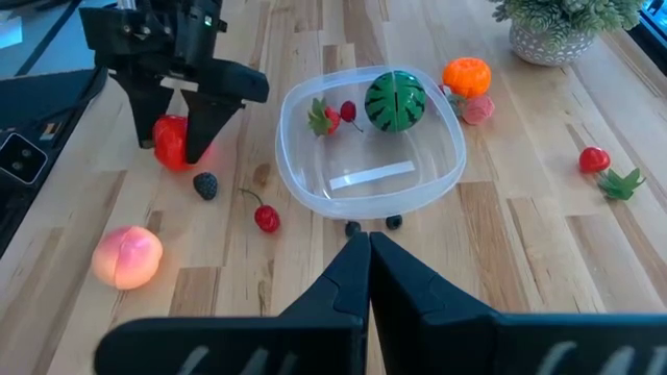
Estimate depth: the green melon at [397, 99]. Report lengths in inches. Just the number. 13.1
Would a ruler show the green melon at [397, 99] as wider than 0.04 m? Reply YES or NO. YES
